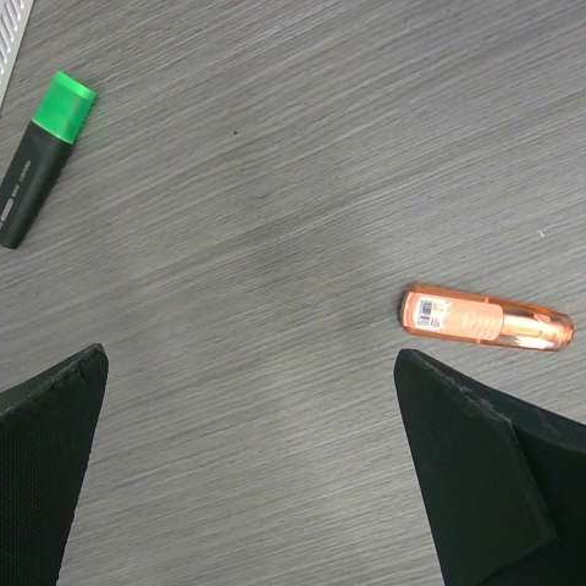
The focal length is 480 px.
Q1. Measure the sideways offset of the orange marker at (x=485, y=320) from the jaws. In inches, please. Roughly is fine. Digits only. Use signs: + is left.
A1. -5

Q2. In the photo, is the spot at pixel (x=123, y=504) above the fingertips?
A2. no

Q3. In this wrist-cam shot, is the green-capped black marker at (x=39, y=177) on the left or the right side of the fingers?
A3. left

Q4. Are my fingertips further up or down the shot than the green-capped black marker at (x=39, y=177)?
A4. down

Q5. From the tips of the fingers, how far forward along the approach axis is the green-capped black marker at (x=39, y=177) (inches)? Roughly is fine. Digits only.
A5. 6

